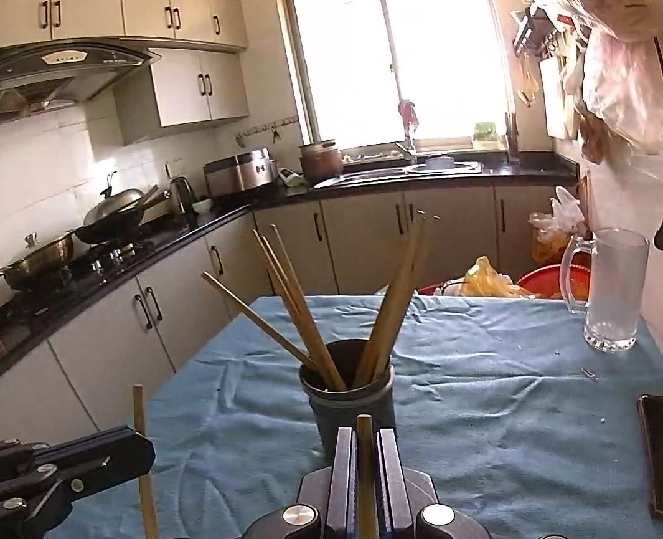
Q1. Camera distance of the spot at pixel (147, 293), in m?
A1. 1.197 m, roughly.

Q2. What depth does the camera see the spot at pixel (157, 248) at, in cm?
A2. Estimated at 129.0 cm.

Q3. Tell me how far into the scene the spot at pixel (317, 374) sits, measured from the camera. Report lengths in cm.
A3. That's 32.9 cm.

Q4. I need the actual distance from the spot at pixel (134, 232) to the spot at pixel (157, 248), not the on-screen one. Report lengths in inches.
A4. Roughly 9.2 in in a straight line.

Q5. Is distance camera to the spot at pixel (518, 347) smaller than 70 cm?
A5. Yes

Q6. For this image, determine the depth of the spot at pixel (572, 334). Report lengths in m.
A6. 0.450 m from the camera.

